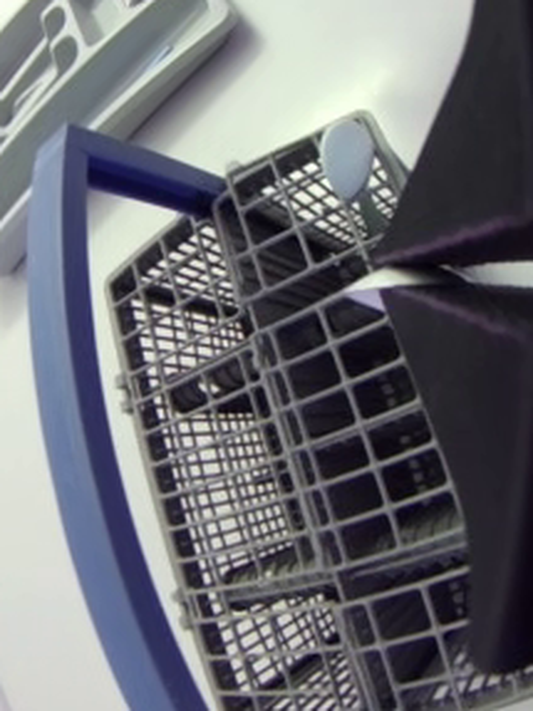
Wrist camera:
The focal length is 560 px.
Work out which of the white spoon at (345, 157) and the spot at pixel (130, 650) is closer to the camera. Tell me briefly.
The spot at pixel (130, 650) sits closer.

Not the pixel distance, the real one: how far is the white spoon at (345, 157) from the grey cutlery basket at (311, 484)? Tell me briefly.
~0.111 metres

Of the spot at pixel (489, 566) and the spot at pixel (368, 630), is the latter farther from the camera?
Yes.

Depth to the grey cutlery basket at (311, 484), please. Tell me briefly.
It's about 0.195 metres away.

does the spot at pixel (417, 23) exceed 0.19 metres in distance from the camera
Yes.

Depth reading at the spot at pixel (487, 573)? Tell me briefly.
The depth is 0.045 metres.

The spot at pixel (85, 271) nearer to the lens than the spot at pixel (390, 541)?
Yes.

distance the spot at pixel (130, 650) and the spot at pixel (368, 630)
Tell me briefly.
Looks like 0.107 metres.

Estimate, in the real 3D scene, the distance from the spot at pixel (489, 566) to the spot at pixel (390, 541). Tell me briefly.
It's about 0.157 metres.

